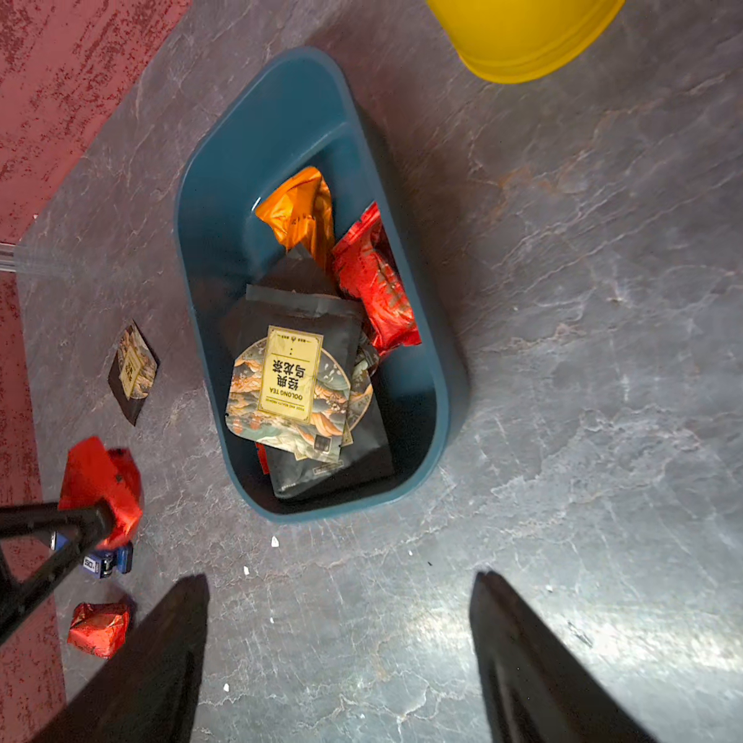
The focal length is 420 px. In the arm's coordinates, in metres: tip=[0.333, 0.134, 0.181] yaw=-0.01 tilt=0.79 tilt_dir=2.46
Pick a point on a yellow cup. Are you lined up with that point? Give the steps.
Yellow cup: at (516, 39)
Where the gripper would land if lowered straight down: (527, 462)
Offset right in the picture ≈ 0.003 m
Offset up in the picture ≈ 0.191 m
Picture right, in the arm's axes = (cos(yaw), sin(yaw)) = (cos(-0.01), sin(-0.01)) = (1.000, -0.010)
Picture up, in the arm's axes = (-sin(yaw), cos(yaw)) = (0.010, 1.000)
Move = offset right × picture right + offset up × picture up = 0.003 × (1.000, -0.010) + 0.191 × (0.010, 1.000) = (0.005, 0.191) m
Goal = tip + move = (0.333, 0.134) + (0.005, 0.191) = (0.338, 0.325) m
Distance to move = √(0.005² + 0.191²) = 0.191 m
Lined up (within 0.02 m)? 0.191 ≥ 0.02, so no
